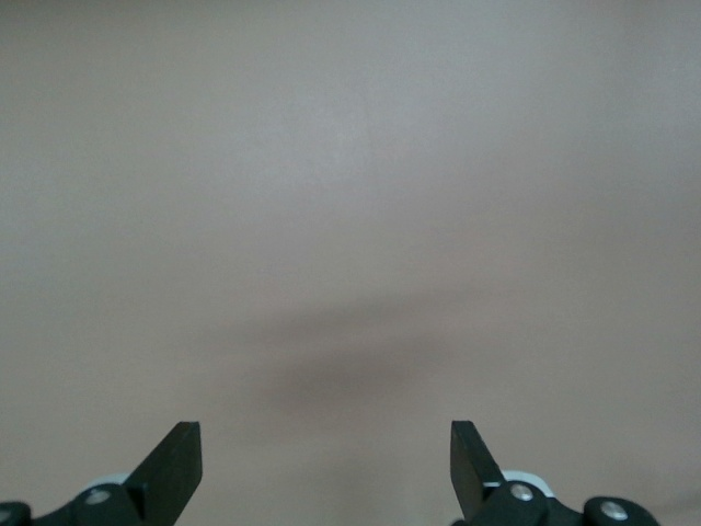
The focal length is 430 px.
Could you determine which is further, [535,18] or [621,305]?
[621,305]

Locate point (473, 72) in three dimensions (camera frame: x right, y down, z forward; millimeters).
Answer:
(155, -253, 547)

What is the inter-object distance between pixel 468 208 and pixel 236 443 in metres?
0.466

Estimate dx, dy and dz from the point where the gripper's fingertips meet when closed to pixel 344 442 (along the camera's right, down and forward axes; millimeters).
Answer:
(-3, 190, 449)

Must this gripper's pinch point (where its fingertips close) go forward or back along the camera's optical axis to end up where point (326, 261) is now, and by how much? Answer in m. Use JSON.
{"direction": "forward", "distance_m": 0.413}

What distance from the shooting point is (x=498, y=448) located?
2.027ft

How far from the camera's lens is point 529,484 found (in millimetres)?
106

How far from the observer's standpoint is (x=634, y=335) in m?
0.600

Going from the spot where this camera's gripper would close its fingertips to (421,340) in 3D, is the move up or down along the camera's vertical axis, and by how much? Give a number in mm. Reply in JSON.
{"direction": "down", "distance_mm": 39}

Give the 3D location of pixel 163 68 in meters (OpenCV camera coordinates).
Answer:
(-0.243, -0.255, 0.538)

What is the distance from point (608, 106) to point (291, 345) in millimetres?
533

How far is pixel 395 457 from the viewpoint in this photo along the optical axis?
2.027 ft

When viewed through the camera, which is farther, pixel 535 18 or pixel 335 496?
pixel 335 496

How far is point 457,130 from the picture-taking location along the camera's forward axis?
55.7 cm

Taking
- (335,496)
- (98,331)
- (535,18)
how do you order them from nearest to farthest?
(535,18), (98,331), (335,496)

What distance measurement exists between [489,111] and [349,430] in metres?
0.479

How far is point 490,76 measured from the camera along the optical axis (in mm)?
548

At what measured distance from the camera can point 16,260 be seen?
0.566 metres

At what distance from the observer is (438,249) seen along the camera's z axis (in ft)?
1.897

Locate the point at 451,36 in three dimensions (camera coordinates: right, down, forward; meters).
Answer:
(0.126, -0.296, 0.541)

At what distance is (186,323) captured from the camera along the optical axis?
585 mm

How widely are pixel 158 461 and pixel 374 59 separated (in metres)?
0.537

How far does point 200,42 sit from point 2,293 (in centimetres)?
42.9

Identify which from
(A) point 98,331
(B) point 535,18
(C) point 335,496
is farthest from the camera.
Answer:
(C) point 335,496

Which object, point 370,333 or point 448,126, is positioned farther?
point 370,333

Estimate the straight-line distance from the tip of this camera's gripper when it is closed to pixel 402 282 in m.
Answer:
0.428

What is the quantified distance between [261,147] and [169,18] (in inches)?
7.63
